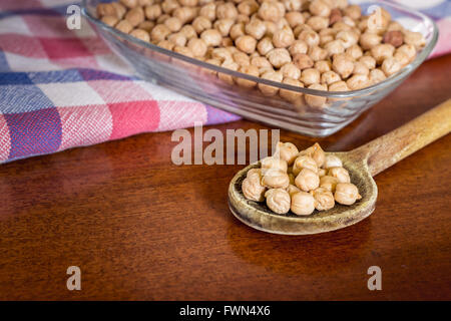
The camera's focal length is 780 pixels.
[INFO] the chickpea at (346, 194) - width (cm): 0.8
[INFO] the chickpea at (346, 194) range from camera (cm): 30.5
